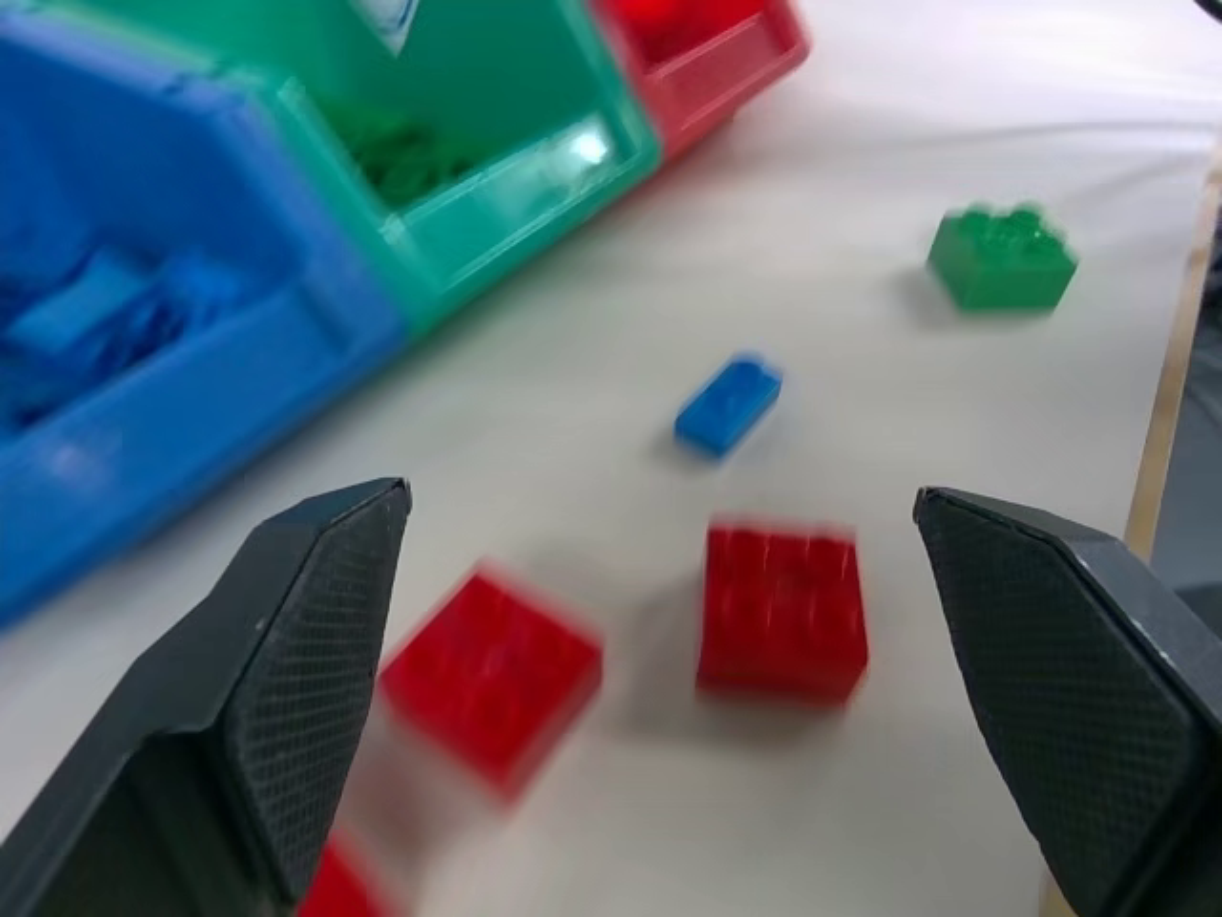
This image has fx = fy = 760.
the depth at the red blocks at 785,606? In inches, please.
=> about 5.8 in
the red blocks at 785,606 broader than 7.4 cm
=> no
